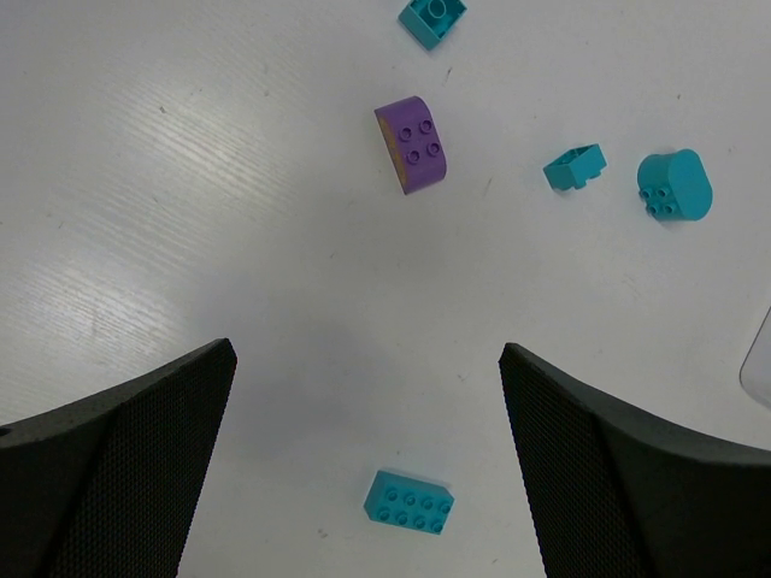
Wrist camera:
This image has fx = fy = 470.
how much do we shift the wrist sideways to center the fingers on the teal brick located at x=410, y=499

0.026 m right

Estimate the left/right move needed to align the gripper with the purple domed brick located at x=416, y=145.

0.025 m right

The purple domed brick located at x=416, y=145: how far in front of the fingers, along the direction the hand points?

0.199 m

